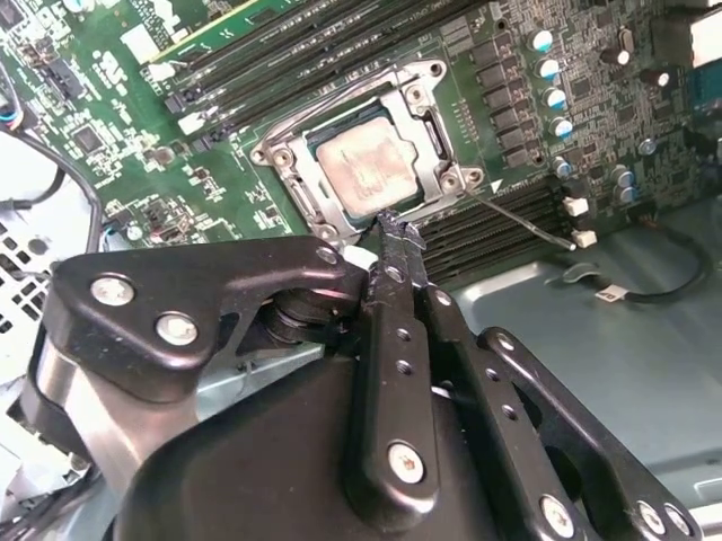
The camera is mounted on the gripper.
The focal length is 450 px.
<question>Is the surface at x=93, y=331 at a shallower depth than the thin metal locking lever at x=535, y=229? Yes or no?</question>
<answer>yes</answer>
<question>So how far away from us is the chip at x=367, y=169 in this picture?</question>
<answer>21.9 centimeters</answer>
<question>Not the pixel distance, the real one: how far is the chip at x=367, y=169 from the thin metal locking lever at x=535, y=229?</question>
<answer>9.6 centimeters</answer>
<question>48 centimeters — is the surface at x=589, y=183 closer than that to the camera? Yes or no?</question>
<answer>yes</answer>
